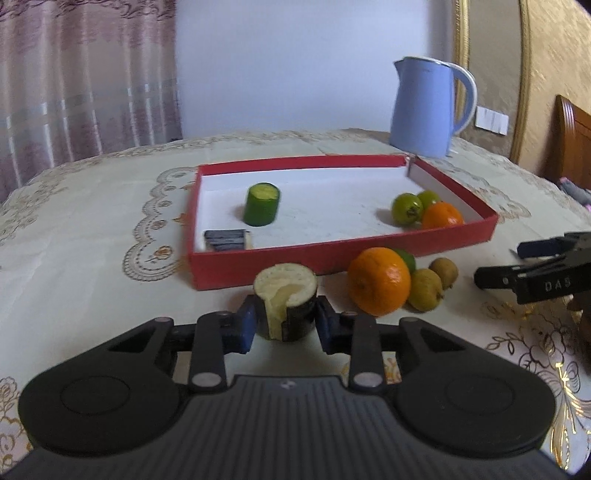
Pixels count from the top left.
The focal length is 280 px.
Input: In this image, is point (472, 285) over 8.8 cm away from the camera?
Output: yes
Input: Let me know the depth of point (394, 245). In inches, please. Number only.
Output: 8.1
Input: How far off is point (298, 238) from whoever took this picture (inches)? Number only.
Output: 9.9
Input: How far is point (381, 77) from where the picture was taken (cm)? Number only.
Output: 98.6
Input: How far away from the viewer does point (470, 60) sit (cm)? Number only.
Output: 74.2
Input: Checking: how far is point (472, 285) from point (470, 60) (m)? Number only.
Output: 1.065
